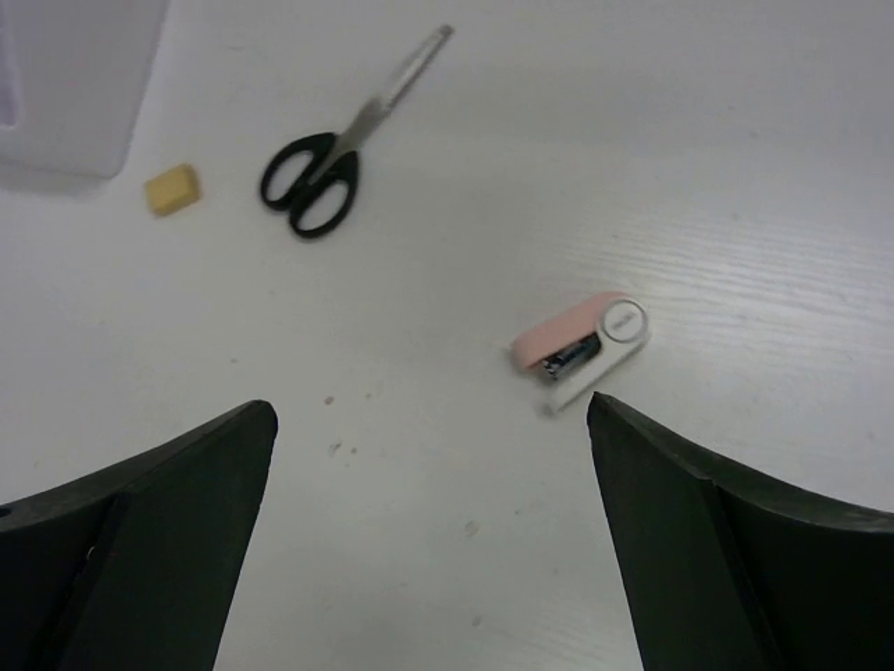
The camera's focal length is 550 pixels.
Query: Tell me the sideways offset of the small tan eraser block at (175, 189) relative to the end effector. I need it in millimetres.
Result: 173 to the left
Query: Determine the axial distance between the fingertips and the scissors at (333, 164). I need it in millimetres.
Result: 217
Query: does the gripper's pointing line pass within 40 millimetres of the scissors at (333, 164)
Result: Nope.
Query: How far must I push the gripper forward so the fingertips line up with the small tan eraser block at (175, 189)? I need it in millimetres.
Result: 225
